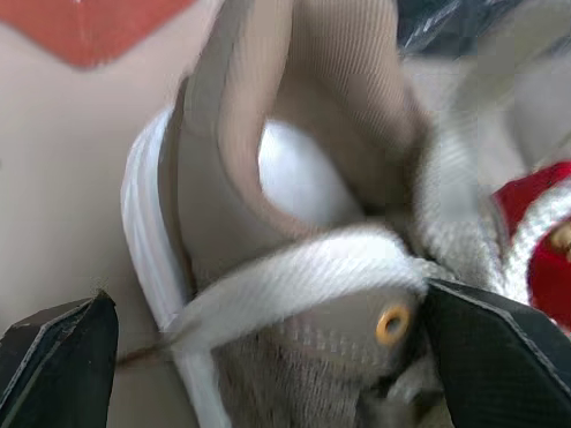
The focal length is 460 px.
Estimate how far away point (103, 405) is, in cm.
8.7
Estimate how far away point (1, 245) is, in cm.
14.5
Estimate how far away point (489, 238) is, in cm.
9.1
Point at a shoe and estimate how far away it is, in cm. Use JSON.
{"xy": [282, 276], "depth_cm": 7.8}
